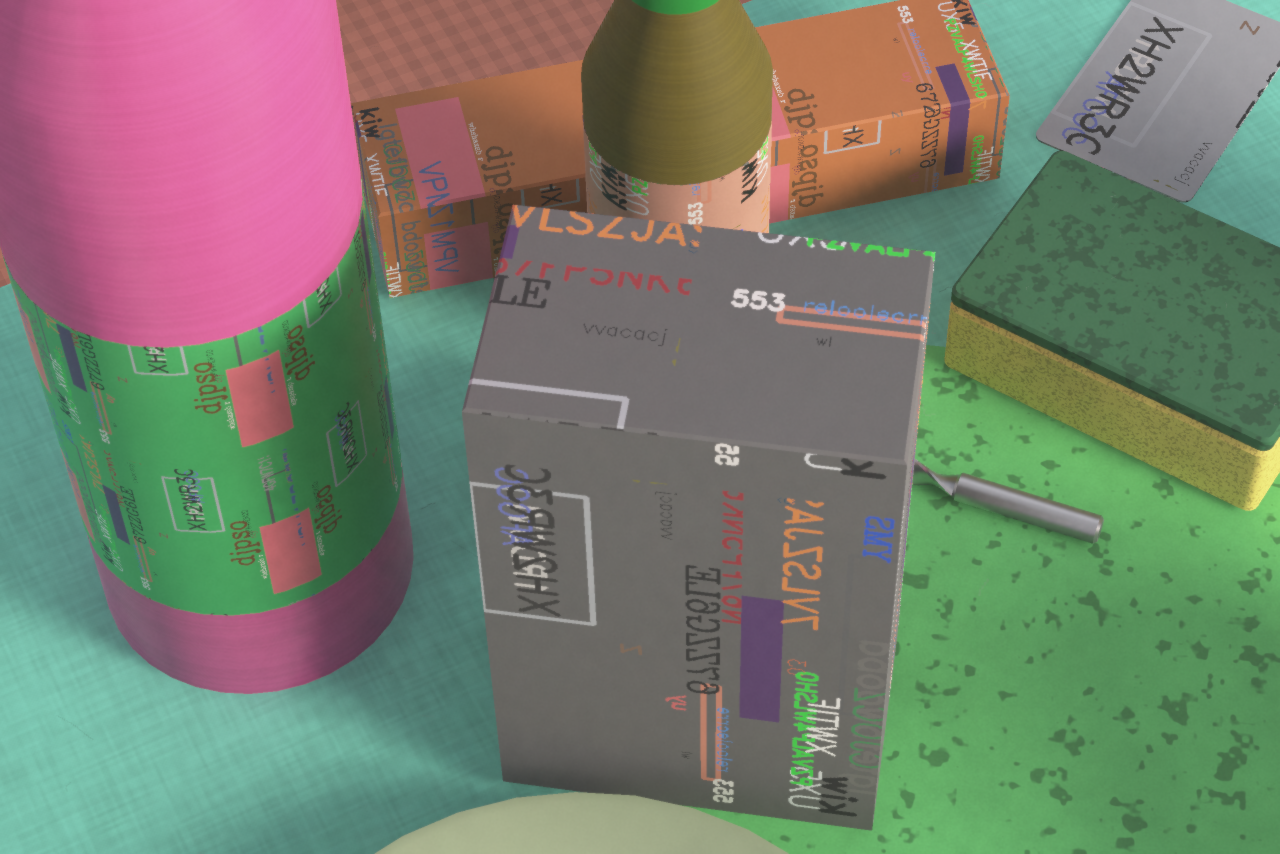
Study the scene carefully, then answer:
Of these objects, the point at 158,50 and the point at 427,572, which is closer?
the point at 158,50

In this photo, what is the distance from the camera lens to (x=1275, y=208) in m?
0.903

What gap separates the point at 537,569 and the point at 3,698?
19.1 centimetres

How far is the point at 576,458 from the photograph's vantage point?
2.157ft

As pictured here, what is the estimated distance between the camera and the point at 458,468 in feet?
2.786

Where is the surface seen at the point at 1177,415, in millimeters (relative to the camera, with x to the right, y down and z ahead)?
(151, -3, 818)

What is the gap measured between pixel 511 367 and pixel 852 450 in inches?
3.12

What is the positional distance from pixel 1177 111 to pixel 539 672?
318 millimetres

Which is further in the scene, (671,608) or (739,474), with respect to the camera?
(671,608)

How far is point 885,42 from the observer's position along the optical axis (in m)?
0.894

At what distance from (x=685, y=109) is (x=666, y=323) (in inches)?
4.51

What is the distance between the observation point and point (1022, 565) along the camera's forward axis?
2.699 ft

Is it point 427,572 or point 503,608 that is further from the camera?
point 427,572

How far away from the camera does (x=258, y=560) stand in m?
0.754

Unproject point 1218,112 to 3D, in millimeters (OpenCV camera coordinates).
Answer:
(184, -100, 926)

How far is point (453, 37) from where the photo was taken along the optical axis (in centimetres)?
203.7

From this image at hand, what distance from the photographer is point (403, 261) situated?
0.875 meters
